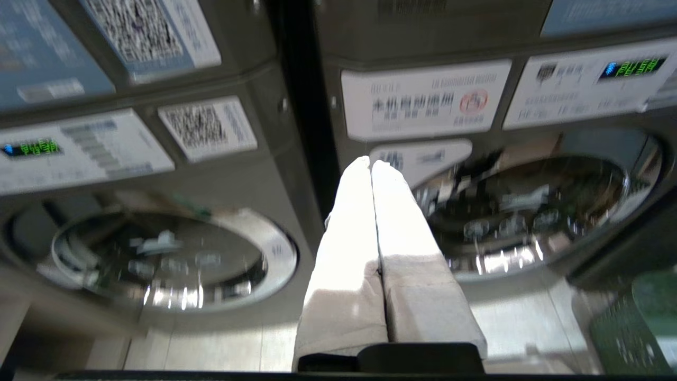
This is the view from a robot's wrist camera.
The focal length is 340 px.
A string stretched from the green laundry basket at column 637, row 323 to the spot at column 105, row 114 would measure 47.4in.
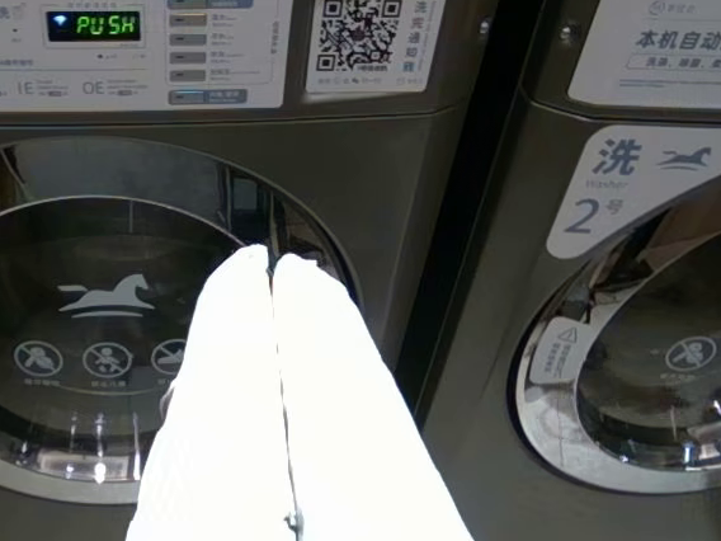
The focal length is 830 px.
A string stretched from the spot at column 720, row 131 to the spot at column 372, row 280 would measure 13.0in.
